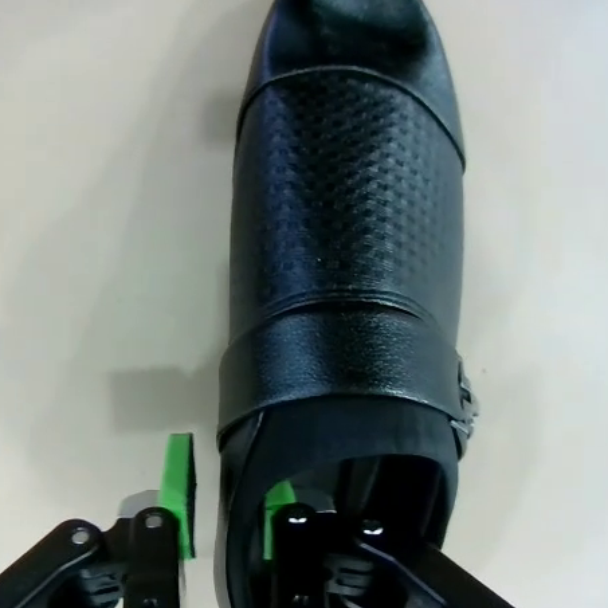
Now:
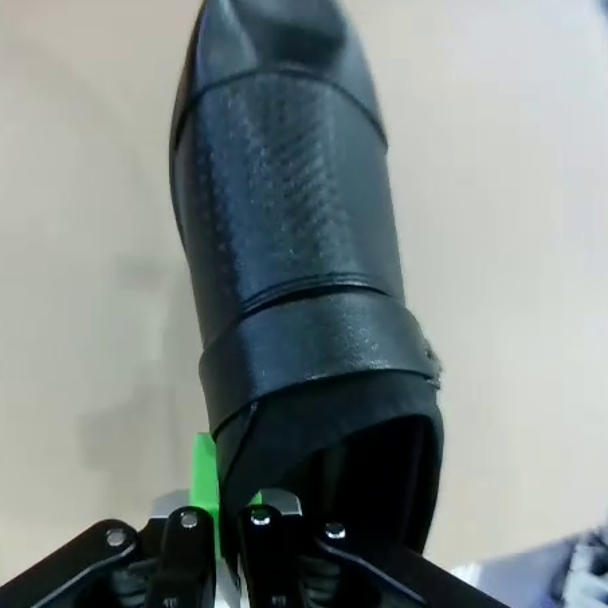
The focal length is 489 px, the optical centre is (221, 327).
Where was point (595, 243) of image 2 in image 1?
out of view
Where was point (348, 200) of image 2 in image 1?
moved
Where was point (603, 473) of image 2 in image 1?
out of view
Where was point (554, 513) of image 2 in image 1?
out of view
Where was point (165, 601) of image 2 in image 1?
on the gripper
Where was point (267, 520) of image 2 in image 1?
on the gripper
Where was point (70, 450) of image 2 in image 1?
out of view
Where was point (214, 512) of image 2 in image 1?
on the gripper
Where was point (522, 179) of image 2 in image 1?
[592, 479]
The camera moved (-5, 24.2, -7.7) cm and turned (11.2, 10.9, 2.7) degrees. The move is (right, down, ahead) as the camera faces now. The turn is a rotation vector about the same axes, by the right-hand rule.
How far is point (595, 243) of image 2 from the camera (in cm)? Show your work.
Match in image 1: out of view, so can't triangulate
Depth ~ 34.0 cm
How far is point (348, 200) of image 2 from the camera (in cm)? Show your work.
Match in image 1: it moved, so can't triangulate
Depth ~ 14.0 cm
